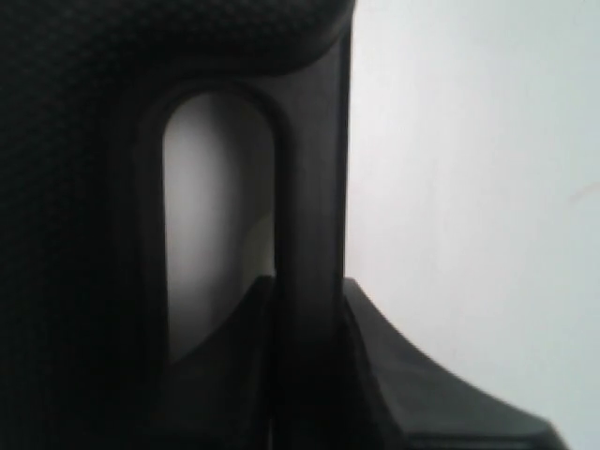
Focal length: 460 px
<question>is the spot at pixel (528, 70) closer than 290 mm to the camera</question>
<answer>yes</answer>
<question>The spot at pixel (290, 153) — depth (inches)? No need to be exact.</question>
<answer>approximately 3 in</answer>
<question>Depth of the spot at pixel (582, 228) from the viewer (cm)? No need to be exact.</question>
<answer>approximately 16 cm</answer>
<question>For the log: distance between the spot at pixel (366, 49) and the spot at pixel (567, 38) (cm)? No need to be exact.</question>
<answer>approximately 7 cm</answer>
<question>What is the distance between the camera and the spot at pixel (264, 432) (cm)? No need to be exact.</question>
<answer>approximately 8 cm</answer>
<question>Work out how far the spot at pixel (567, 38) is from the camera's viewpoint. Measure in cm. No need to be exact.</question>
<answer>approximately 15 cm</answer>
